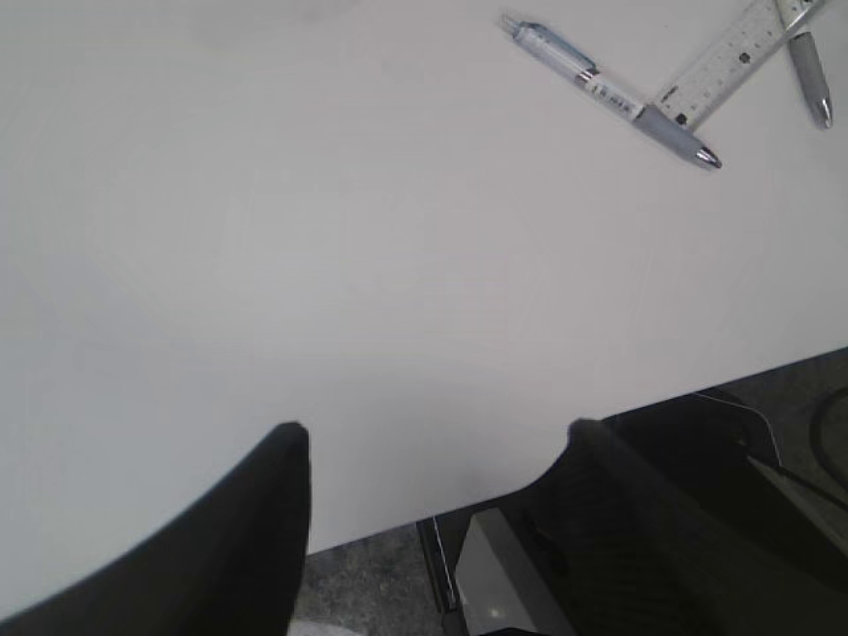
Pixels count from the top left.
**Question:** Does the TCP fall short of the ruler after 100 mm along its heading?
**Answer:** Yes.

**Question:** Compute the distance from the fingertips to the pen at pixel (x=531, y=36).
**Answer:** Around 309 mm.

**Question:** How much up-down offset separates the ruler from the TCP's approach line in the tool frame?
**Answer:** Up 84 mm.

**Question:** Before grasping the ruler, does the gripper need to go left?
**Answer:** No.

